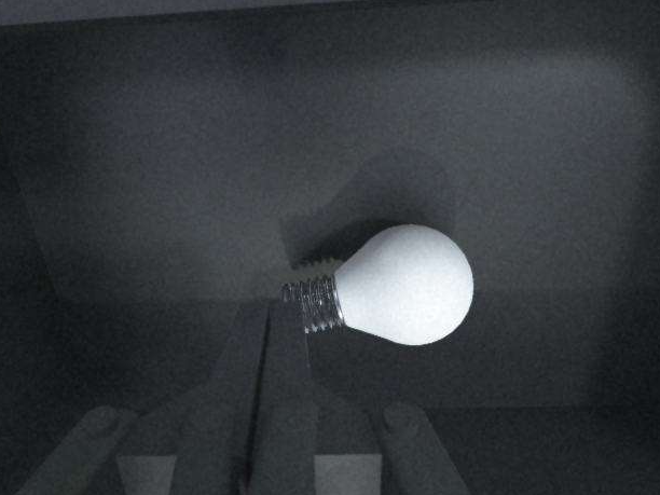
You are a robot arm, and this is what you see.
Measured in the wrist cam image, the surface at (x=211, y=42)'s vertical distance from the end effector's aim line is 56 mm up.
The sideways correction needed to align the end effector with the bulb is 30 mm right.
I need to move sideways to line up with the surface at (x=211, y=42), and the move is 21 mm left.
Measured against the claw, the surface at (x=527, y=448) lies right.
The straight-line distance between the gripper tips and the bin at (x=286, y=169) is 60 mm.
